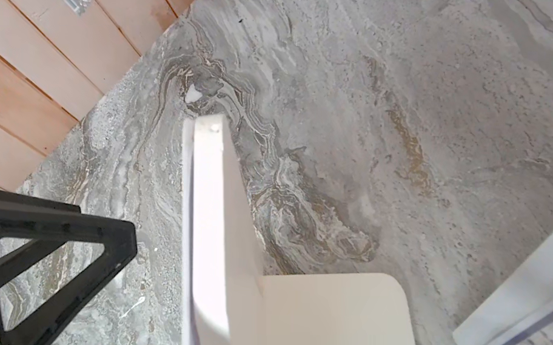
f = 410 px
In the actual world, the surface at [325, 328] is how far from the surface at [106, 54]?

0.38 metres

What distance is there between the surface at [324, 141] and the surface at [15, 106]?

0.35 metres

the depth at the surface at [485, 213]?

0.30 metres

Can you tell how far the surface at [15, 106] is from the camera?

0.43 metres

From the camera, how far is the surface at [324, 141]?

0.35 metres

